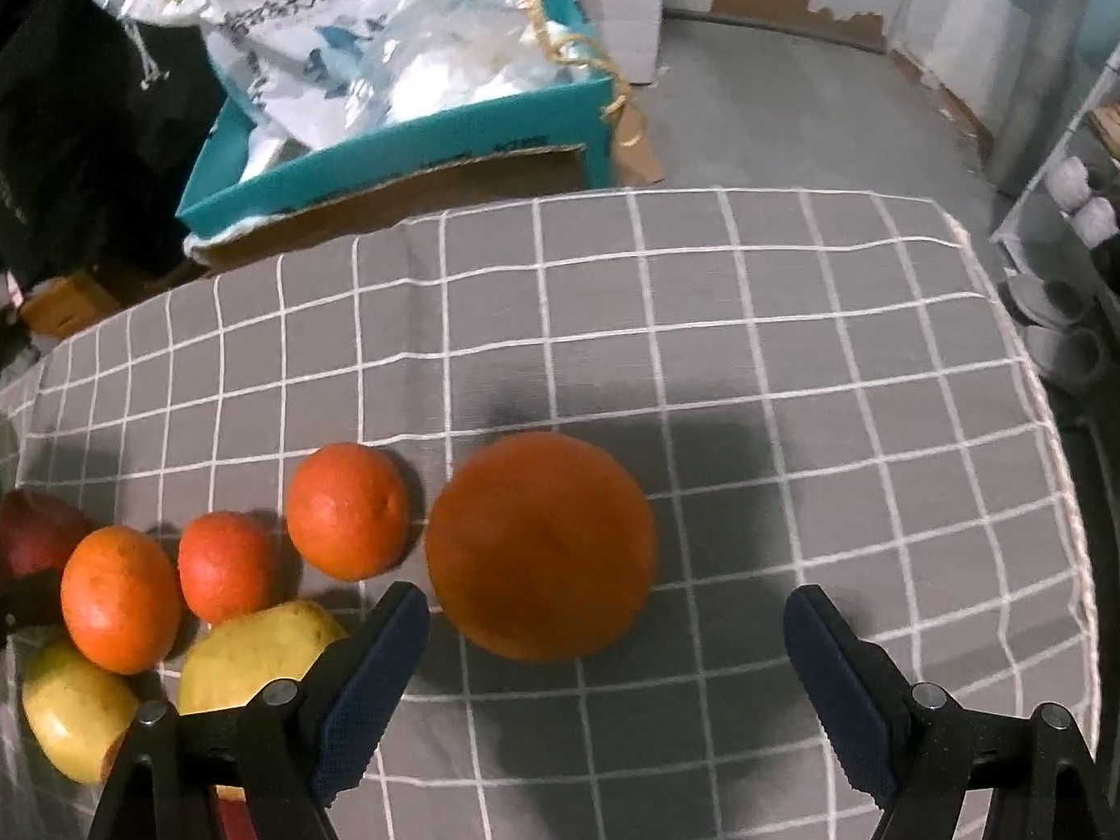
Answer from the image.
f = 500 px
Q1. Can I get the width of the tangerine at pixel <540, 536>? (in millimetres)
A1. Best guess: 62 millimetres.

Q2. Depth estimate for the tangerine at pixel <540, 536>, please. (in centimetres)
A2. That's 11.9 centimetres.

